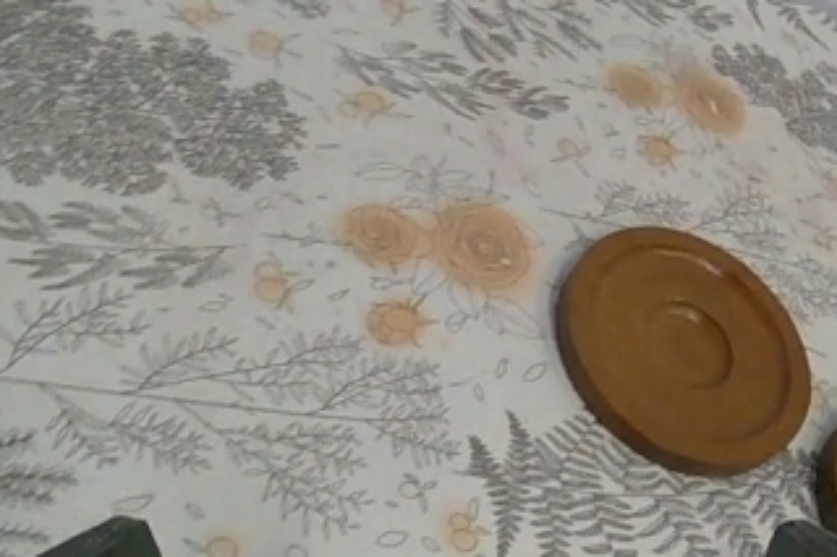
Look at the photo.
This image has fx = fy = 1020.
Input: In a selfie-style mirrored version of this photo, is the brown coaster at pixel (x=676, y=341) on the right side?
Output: No.
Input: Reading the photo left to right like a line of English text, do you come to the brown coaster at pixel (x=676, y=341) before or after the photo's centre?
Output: After.
